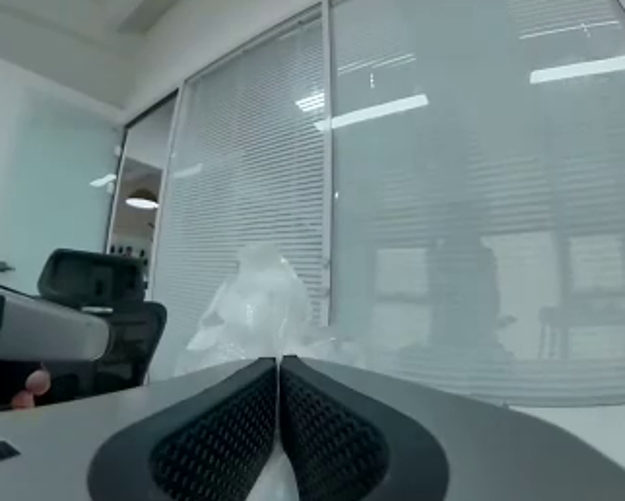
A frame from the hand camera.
Q: In three-dimensional space, how far apart are the spot at pixel (348, 125) and the spot at pixel (478, 8)? A rough figure will do.
A: 63 centimetres
Q: In three-dimensional space, how far apart are the spot at pixel (478, 33) and the spot at pixel (158, 68)? A rough figure will do.
A: 211 centimetres
Q: In three-dimensional space, how far apart are the spot at pixel (459, 259) and the spot at pixel (462, 101)? A rough figure will do.
A: 47 centimetres
Q: Give me the range from the camera to the spot at pixel (462, 101). A rough figure will do.
A: 76 centimetres
Q: Which is closer to where the photo was taken from, the spot at pixel (348, 125) or the spot at pixel (459, 259)?
A: the spot at pixel (459, 259)
Q: Estimate the distance from the camera to the spot at pixel (497, 296). A rough figure will do.
A: 69 centimetres
